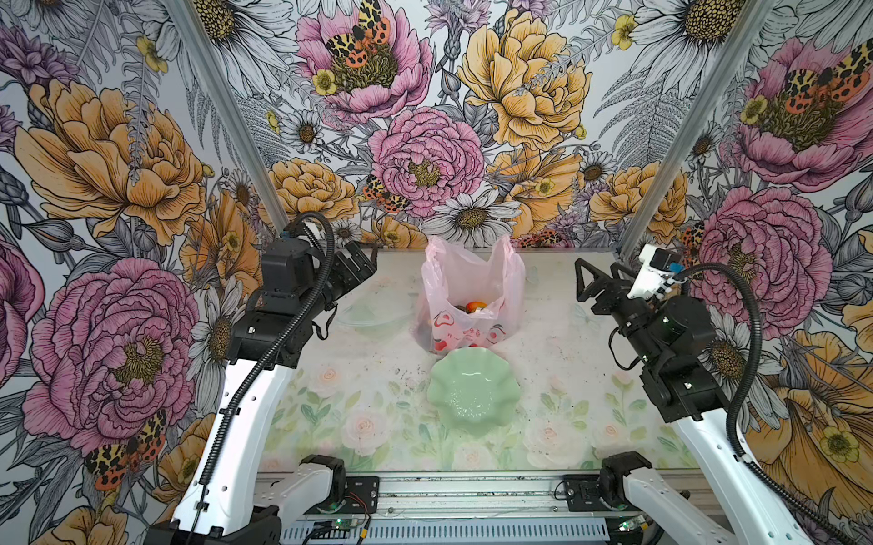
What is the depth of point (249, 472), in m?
0.396
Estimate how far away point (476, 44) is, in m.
0.812
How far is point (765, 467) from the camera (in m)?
0.735
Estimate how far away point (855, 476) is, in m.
0.570
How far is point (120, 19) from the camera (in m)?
0.607
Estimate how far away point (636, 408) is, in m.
0.883
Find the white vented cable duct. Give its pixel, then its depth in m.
(291, 530), 0.714 m
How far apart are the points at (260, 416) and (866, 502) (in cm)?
93.2
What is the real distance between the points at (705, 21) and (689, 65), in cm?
8.6
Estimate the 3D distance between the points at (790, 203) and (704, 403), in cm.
50.8
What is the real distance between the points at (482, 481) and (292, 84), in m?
1.061
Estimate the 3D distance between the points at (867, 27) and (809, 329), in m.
0.510
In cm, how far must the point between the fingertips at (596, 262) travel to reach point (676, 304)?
19.5
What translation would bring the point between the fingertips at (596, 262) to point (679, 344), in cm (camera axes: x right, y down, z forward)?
3.5, 12.5, -18.4
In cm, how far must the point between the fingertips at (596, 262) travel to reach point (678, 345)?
22.6
